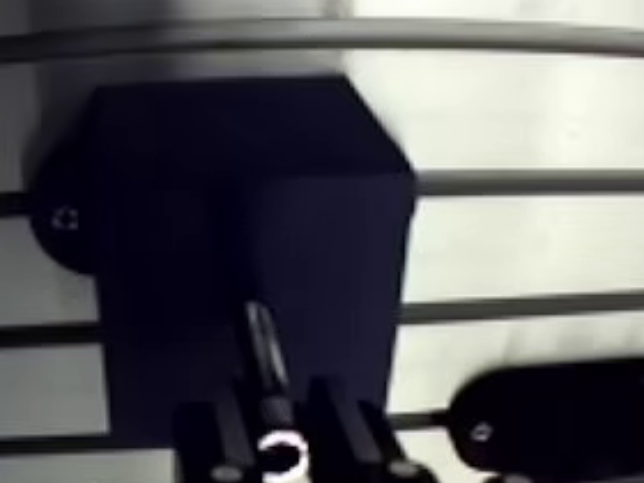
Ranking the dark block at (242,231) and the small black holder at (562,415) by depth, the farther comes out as the small black holder.
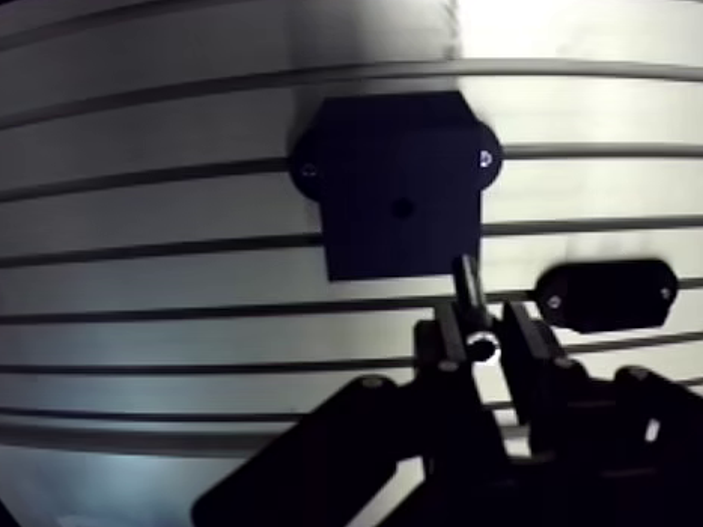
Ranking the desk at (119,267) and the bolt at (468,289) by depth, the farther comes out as the desk.
